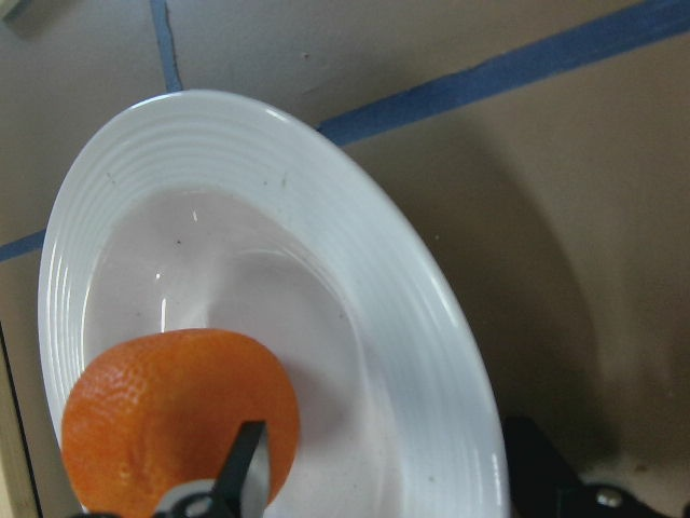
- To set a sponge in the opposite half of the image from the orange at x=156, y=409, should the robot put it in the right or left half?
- right
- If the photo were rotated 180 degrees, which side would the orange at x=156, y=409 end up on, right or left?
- right
